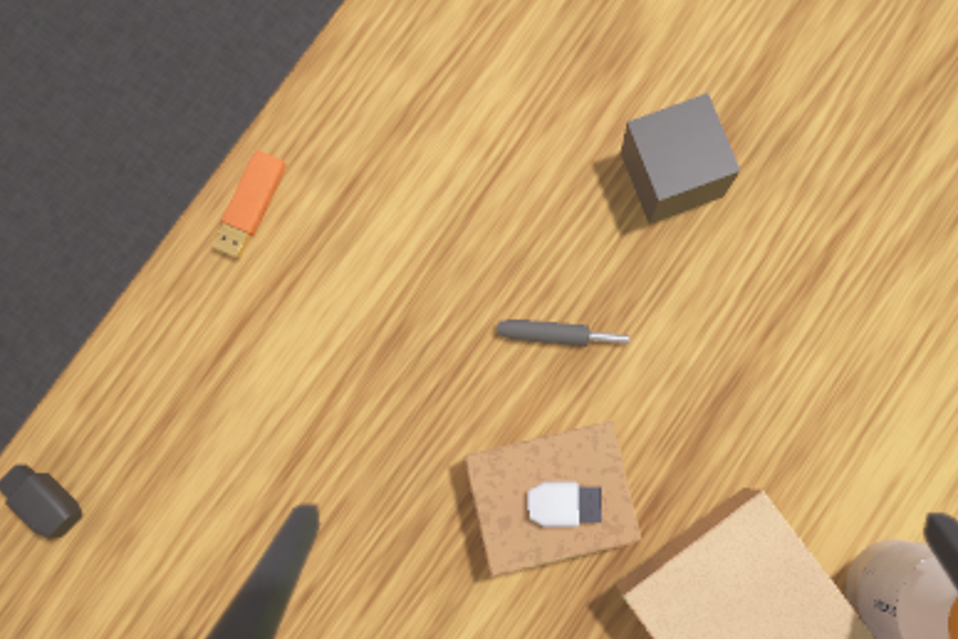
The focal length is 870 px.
How far do I shift left or right to line up with the cube at (679, 157)? Right by 4.1 cm.
Q: fingertip offset to the bottle in gripper frame? Right by 11.7 cm, then down by 12.7 cm, then forward by 13.6 cm.
What's the approach-axis offset to the plug at (565, 504) from the fingertips? 18.8 cm.
Tell me how far the end effector's fingertips are from the box at (550, 464). 23.0 cm.
How far is it, along the gripper's heading, from the fingertips to the cube at (679, 157)? 25.4 cm.
Determine how far the end effector tips are from the plug at (555, 333). 25.2 cm.
